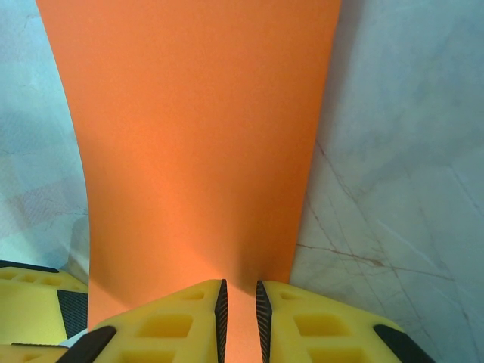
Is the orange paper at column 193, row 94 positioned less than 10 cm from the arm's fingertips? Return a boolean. True
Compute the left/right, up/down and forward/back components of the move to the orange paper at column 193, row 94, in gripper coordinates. 1.4 cm to the left, then 5.8 cm up, then 1.5 cm forward
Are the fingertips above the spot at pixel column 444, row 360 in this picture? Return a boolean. True
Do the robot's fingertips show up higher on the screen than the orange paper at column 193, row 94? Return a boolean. False
